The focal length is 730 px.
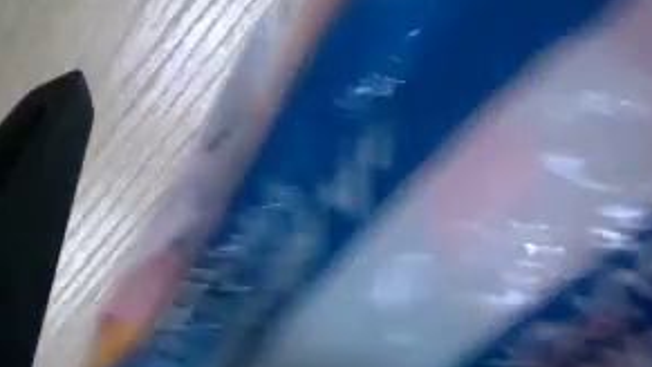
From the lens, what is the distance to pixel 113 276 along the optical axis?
29.3 centimetres

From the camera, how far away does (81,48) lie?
0.254 metres

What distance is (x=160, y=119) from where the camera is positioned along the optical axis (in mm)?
255

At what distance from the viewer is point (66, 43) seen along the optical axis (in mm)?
256

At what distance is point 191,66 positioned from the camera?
0.793 feet

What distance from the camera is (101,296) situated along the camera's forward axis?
30.0 cm

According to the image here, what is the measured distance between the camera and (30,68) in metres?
0.265
